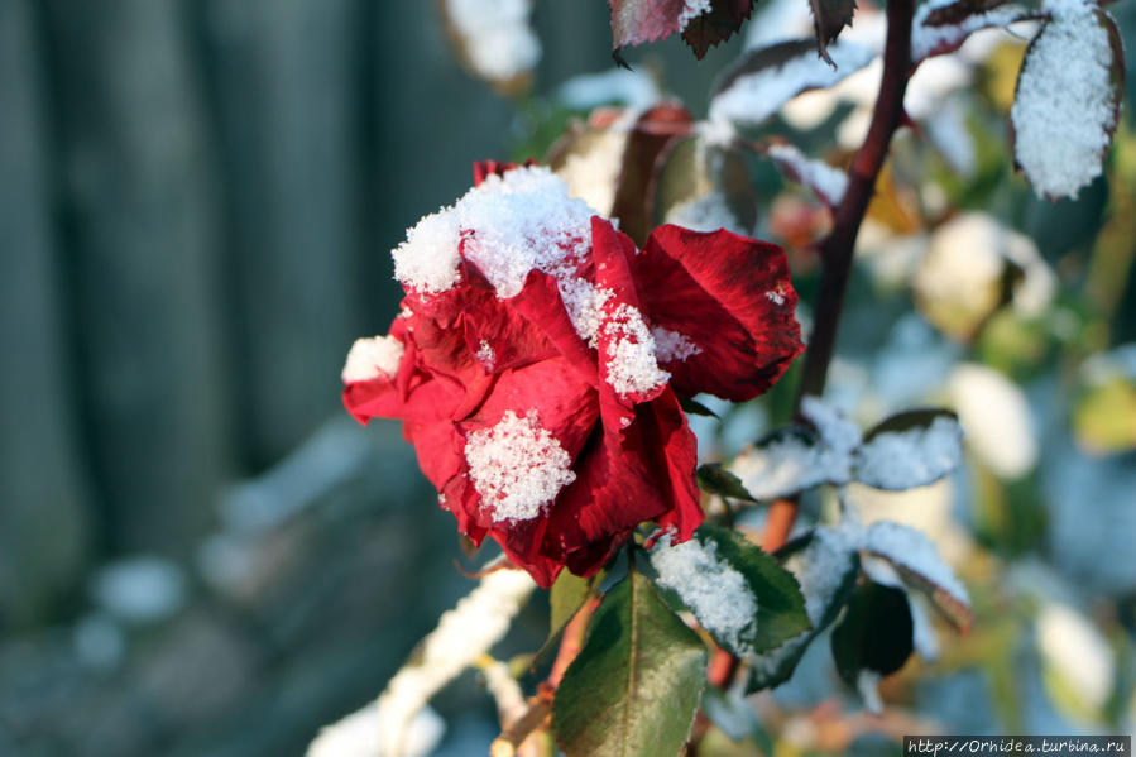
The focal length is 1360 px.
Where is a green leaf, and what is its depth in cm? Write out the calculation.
Position in the image: (819, 588)
Edges: (768, 688), (839, 533)
Apparent size = sqrt((839 - 768)**2 + (688 - 533)**2) = 170 px
Physical size ~ 3.0 cm
Distance = focal length * physical size / apparent size = 1360 * 3.0 / 170 = 24.0 cm
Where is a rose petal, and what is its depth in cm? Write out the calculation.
Position in the image: (622, 330)
Edges: (607, 221), (629, 421)
Apparent size = sqrt((629 - 607)**2 + (421 - 221)**2) = 201 px
Physical size ~ 2.8 cm
Distance = focal length * physical size / apparent size = 1360 * 2.8 / 201 = 18.9 cm
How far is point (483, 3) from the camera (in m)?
0.335
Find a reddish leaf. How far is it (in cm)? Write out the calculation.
Position in the image: (646, 166)
Edges: (624, 233), (666, 105)
Apparent size = sqrt((666 - 624)**2 + (233 - 105)**2) = 135 px
Physical size ~ 2.6 cm
Distance = focal length * physical size / apparent size = 1360 * 2.6 / 135 = 26.2 cm
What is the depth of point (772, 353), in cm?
20.0
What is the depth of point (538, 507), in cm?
19.1
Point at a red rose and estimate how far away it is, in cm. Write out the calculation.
Position in the image: (568, 363)
Edges: (348, 408), (791, 317)
Apparent size = sqrt((791 - 348)**2 + (408 - 317)**2) = 452 px
Physical size ~ 6.5 cm
Distance = focal length * physical size / apparent size = 1360 * 6.5 / 452 = 19.6 cm
